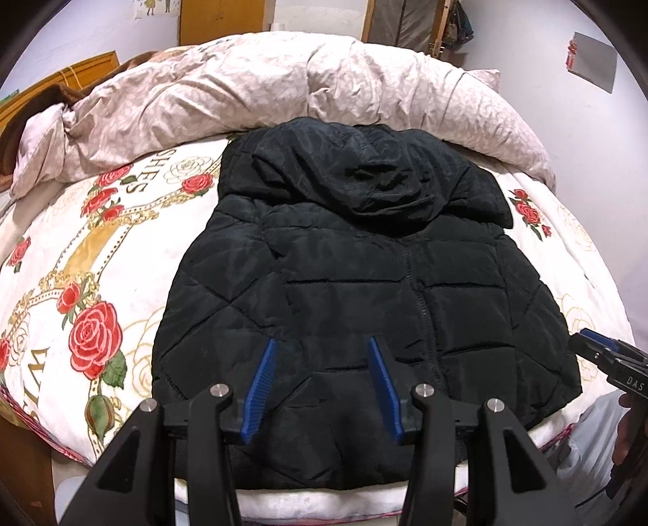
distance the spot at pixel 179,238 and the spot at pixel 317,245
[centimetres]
The distance is about 19.6 centimetres.
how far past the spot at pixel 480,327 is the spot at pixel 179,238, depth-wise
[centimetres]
7.6 centimetres, approximately.
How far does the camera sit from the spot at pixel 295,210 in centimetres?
30.1 centimetres, roughly.
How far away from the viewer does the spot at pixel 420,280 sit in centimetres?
Somewhere near 25.6 centimetres.
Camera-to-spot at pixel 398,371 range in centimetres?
8.5 centimetres or so.
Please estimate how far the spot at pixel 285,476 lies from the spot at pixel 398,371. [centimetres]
My estimate is 13.0 centimetres.
